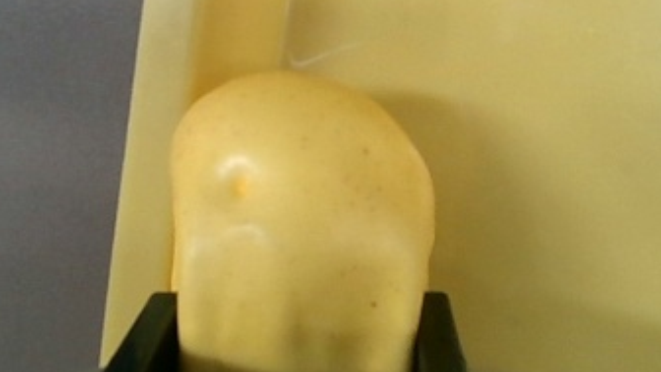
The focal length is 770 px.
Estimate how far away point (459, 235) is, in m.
0.19
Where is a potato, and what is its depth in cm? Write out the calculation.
Pixel: (298, 266)
Endpoints: (178, 299), (422, 295)
Apparent size = √((422 - 178)² + (299 - 295)²) = 244 px
Actual size ≈ 4.4 cm
Distance = focal length × actual size / apparent size = 770 × 4.4 / 244 = 13.9 cm
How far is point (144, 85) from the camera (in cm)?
18.5
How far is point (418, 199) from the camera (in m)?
0.14
